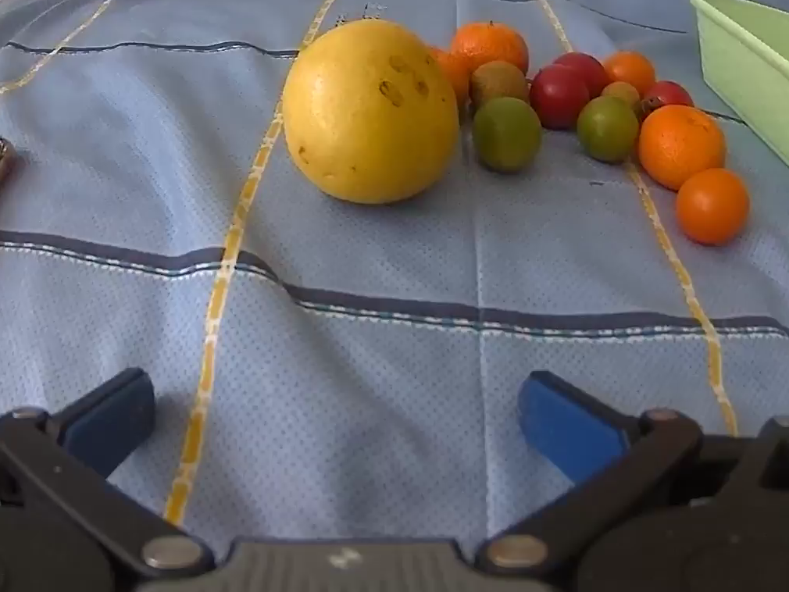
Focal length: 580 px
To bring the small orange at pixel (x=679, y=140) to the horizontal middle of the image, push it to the left.
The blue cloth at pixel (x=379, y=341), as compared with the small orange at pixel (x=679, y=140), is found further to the left in the image.
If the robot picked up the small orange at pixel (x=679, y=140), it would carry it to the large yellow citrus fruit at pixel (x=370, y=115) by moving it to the left in the frame.
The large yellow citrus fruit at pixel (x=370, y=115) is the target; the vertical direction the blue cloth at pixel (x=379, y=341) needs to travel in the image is up.
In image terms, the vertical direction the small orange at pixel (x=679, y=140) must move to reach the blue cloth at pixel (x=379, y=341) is down.
